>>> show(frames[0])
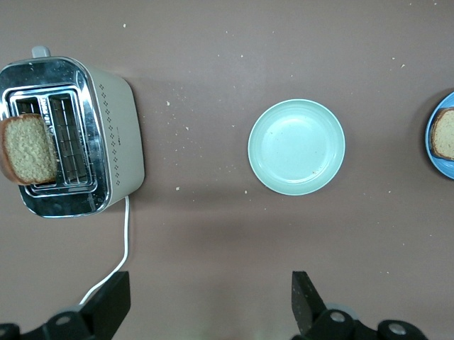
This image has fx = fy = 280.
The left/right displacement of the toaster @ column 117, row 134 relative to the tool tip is 0.183 m to the left.
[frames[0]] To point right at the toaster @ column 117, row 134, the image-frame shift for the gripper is up.
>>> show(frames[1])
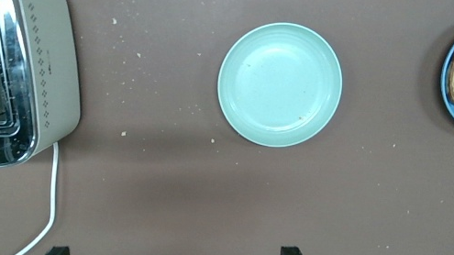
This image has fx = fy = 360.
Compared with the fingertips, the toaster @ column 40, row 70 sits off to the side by 0.184 m to the left.
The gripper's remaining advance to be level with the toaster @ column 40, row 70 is 0.279 m.
